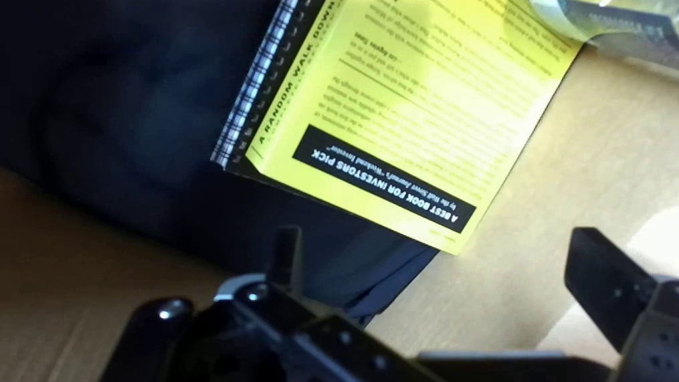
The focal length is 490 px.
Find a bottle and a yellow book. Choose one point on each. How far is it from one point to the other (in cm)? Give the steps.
Bottle: pixel (610, 31), depth ≈ 23.1 cm
Yellow book: pixel (403, 112), depth ≈ 27.4 cm
Gap in the image plane ≈ 9.7 cm
Depth gap = 27.4 - 23.1 = 4.3 cm
Distance = √(gap in the image plane² + depth gap²) = √(9.7² + 4.3²) = 10.6 cm
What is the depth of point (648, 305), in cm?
12.1
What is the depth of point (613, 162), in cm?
25.2
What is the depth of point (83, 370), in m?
0.24
